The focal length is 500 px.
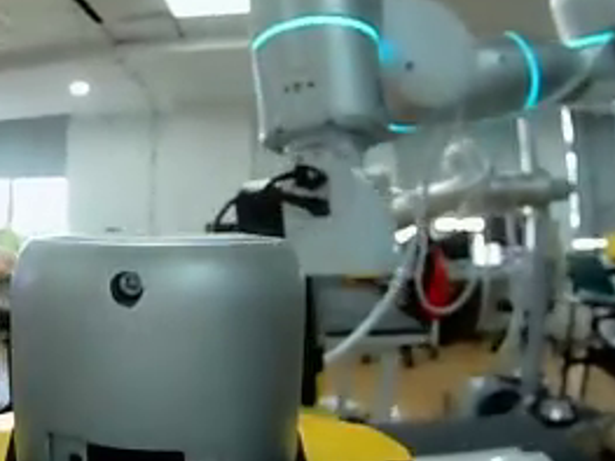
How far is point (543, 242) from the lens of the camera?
77.64 inches

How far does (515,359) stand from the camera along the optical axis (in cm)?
201.2

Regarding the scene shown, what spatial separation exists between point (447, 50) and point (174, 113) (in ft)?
16.213

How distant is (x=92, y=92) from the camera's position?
4328 millimetres

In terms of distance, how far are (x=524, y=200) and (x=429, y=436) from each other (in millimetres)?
1498

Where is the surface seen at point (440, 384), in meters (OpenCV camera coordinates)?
(1.012, 1.092, 3.399)

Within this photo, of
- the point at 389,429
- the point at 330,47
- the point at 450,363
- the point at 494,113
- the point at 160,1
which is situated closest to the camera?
the point at 330,47

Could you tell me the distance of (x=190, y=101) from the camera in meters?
4.967

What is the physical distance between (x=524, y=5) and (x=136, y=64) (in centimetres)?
320.5

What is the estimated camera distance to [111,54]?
3.557 meters

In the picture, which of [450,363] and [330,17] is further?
[450,363]

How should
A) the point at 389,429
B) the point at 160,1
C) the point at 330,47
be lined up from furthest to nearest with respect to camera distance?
the point at 160,1, the point at 389,429, the point at 330,47

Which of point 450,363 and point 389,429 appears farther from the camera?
point 450,363

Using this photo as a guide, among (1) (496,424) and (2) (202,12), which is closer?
(1) (496,424)

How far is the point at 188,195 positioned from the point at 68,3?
8.082 ft

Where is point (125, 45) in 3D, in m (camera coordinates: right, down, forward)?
(-1.398, -1.488, 3.561)

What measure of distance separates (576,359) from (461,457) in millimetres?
2212

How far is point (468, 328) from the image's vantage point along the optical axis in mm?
4993

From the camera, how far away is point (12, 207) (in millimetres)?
4615

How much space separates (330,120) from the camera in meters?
0.325

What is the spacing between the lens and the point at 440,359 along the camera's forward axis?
4162mm

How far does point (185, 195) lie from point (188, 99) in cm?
100.2

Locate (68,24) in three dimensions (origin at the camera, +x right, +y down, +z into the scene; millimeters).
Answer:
(-1719, -1570, 3175)
